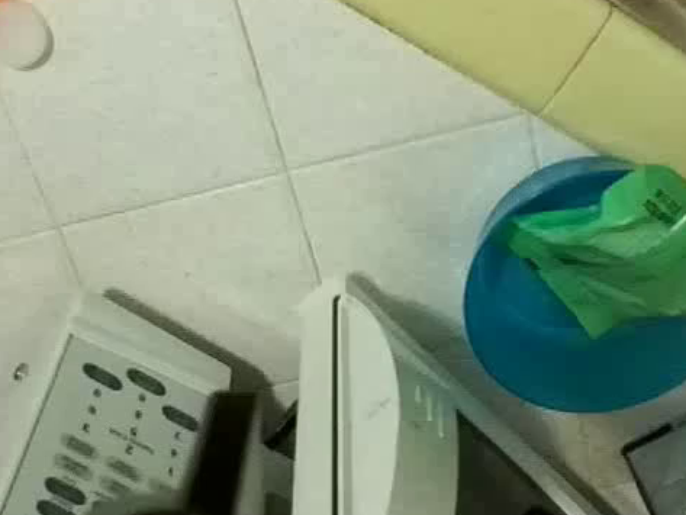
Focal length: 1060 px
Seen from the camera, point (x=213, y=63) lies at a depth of 45.2cm.
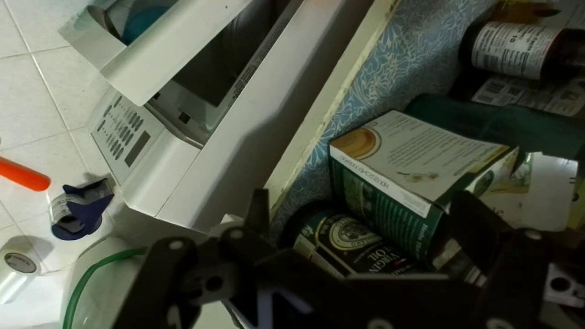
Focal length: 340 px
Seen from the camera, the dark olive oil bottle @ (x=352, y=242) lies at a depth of 24.5cm.
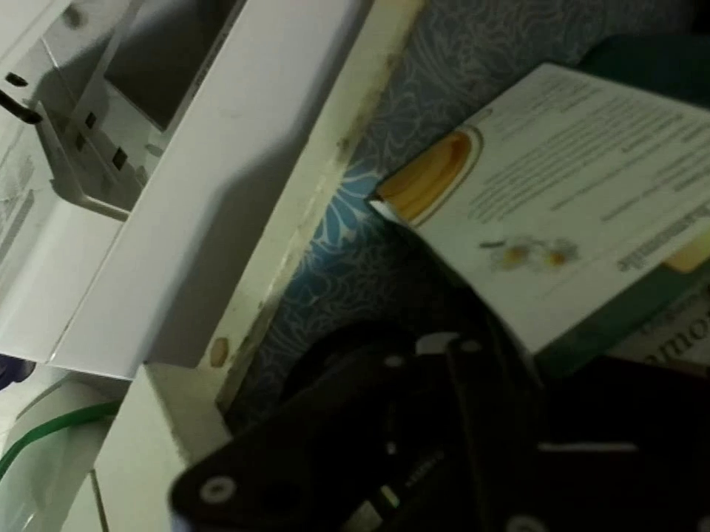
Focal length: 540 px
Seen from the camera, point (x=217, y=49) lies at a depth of 25.4cm.
